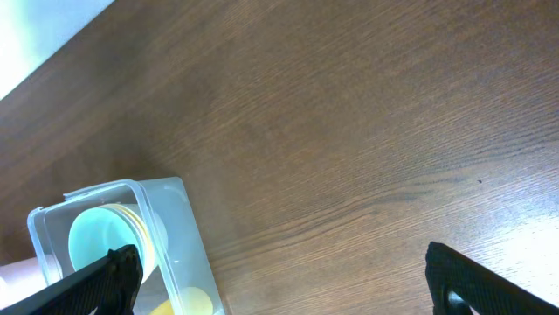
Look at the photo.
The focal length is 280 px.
In this photo, does the spot at (295, 162) lie less than 80 centimetres from the point the shot was taken from? Return a boolean.
true

I want the depth gap: how far behind the spot at (531, 297) is the spot at (261, 192)? A rough figure will do. Write numbers in words.
thirty-one centimetres

Report the depth value at the spot at (199, 94). A rough figure will do. Write numbers in words.
thirty-eight centimetres

Distance of the spot at (295, 162) relative to the spot at (531, 297)? A rough figure will do. Write numbers in words.
twenty-nine centimetres

For the spot at (405, 114) and the spot at (255, 297), which is farther from the camera?
the spot at (255, 297)

The spot at (24, 61) is how far from the camera? A rough figure will do. Write numbers in words.
forty-five centimetres

